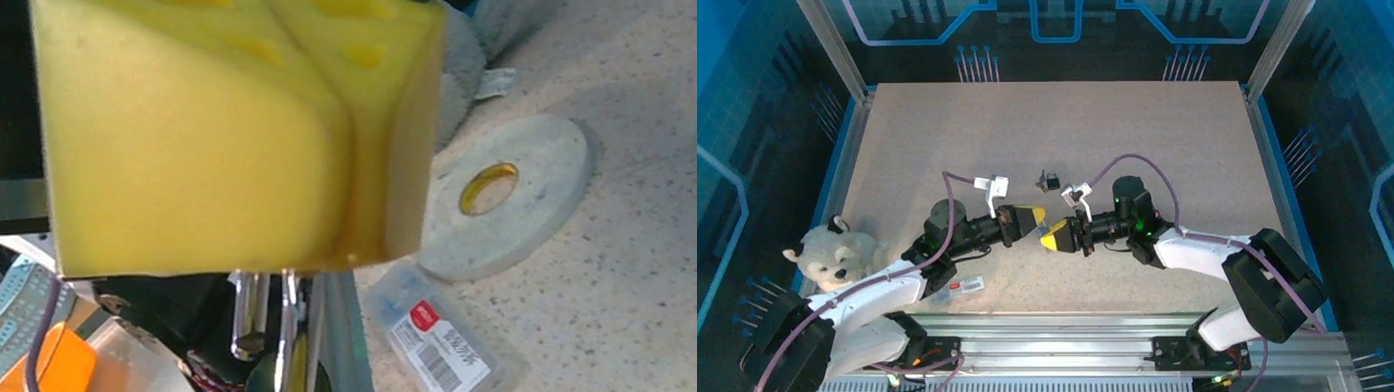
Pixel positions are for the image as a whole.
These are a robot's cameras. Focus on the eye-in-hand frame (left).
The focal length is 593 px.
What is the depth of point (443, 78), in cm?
43.1
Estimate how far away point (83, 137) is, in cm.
6.1
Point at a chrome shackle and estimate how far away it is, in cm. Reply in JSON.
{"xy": [299, 334], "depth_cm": 6.9}
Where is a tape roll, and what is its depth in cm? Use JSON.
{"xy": [498, 197], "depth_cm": 36.7}
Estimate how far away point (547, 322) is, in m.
0.290
